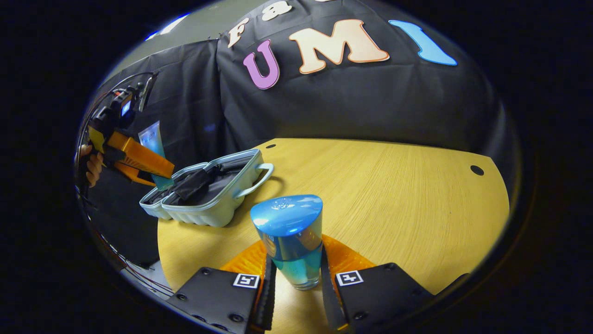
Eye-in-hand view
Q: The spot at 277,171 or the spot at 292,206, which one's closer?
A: The spot at 292,206 is nearer the lens.
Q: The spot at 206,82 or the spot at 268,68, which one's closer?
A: The spot at 268,68 is nearer the lens.
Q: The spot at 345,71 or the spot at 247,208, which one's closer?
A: The spot at 247,208 is nearer the lens.
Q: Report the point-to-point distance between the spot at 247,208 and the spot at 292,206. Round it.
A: roughly 28 cm
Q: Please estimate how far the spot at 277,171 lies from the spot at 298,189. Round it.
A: They're about 14 cm apart.
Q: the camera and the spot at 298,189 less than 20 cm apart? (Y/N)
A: N.
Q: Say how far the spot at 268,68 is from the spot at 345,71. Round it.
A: My estimate is 41 cm.
